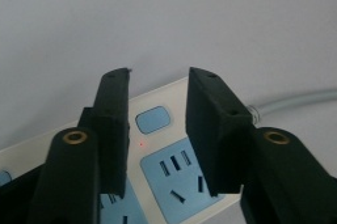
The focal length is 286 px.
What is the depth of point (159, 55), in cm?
20.7
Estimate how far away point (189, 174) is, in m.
0.147
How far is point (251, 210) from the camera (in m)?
0.070
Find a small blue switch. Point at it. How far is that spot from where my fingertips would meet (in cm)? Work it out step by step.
Where the fingertips would meet: at (156, 92), depth: about 11.4 cm
Small blue switch: at (151, 118), depth: about 15.7 cm
Forward = object depth - fingertip depth = 15.7 - 11.4 = 4.3 cm
Right of the fingertips: about 0.1 cm
Down from the fingertips: about 1.7 cm
Straight-line distance = sqrt(forward^2 + right^2 + down^2) = sqrt(4.3^2 + 0.1^2 + 1.7^2) = 4.6 cm
